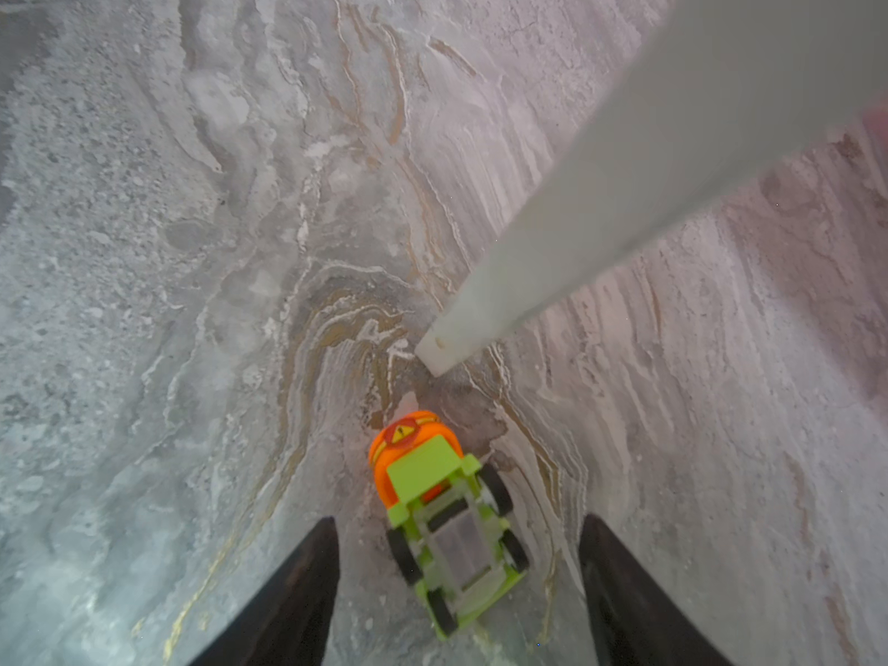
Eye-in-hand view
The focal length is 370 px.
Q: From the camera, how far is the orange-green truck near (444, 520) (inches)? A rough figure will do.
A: 4
